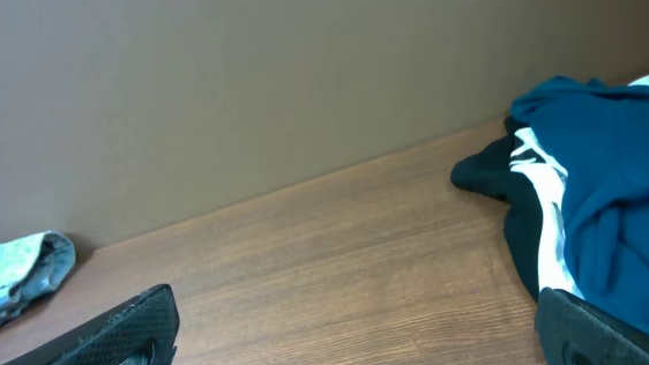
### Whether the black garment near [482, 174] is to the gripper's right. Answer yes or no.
yes

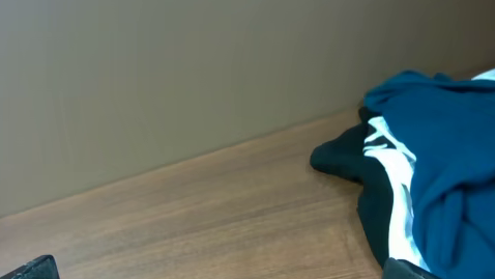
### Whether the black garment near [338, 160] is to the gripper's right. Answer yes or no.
yes

